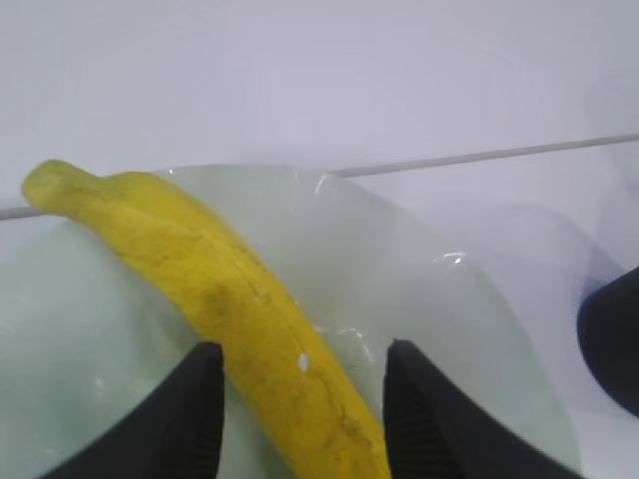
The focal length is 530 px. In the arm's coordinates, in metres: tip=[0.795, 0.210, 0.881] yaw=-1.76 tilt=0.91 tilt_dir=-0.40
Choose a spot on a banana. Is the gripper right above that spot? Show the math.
Banana: at (242, 310)
Going straight down, the gripper lands at: (231, 448)
Error right in the image ≈ -0.005 m (measured in the arm's xy plane; from this camera angle, the point appears right of the landing spot)
Error up in the image ≈ 0.042 m
Image right, in the arm's axes = (cos(yaw), sin(yaw)) = (cos(-1.76), sin(-1.76)) = (-0.188, -0.982)
Image up, in the arm's axes = (-sin(yaw), cos(yaw)) = (0.982, -0.188)
Move = error right · image right + error up · image up = -0.005 · (-0.188, -0.982) + 0.042 · (0.982, -0.188) = (0.042, -0.003) m
New position = tip + move = (0.795, 0.210) + (0.042, -0.003) = (0.837, 0.207) m
Distance to move = √(0.042² + (-0.003)²) = 0.042 m
Lined up (within 0.02 m)? 0.042 ≥ 0.02, so no
